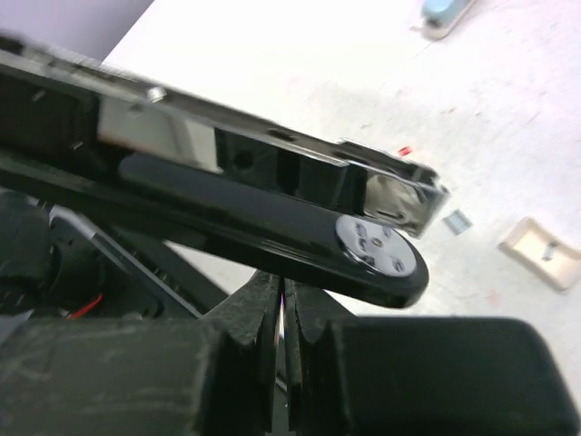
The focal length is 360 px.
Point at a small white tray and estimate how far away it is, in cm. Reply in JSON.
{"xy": [529, 240], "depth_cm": 28.3}
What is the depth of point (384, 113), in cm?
36.3
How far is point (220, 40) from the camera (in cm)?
47.0
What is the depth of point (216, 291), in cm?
34.9
